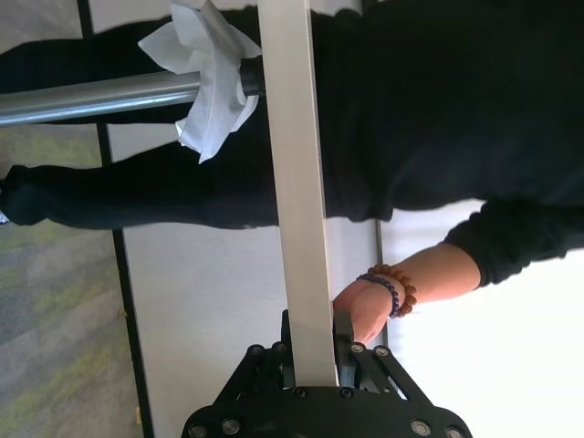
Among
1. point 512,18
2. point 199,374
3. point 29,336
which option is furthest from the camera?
point 199,374

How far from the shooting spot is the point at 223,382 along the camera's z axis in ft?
4.615

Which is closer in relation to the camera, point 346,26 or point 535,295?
point 346,26

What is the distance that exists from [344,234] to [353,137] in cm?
76.7

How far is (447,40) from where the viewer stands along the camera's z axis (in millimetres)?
481

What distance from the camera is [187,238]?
1.340m

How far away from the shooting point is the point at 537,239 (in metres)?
0.576

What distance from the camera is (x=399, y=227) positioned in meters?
1.231

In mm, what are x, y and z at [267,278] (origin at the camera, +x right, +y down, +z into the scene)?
(-89, 212, 1328)

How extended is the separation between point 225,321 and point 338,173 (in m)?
0.968

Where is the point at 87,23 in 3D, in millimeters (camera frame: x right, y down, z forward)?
(-739, -714, 1285)

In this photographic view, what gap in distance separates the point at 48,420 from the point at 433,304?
1.247 metres

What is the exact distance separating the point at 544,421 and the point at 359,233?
3.097 feet

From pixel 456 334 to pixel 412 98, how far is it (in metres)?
1.038

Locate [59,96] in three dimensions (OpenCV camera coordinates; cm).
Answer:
(-21.2, -11.4, 32.5)

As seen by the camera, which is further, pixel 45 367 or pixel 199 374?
pixel 199 374

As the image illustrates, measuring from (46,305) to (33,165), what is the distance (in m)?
0.407

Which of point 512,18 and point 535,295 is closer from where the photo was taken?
point 512,18

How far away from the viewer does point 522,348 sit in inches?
48.74

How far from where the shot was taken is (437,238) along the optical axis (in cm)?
121.8

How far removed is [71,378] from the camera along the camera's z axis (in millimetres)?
1111

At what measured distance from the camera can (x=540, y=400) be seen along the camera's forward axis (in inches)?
49.62

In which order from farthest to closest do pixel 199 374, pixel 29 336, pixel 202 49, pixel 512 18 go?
1. pixel 199 374
2. pixel 29 336
3. pixel 512 18
4. pixel 202 49
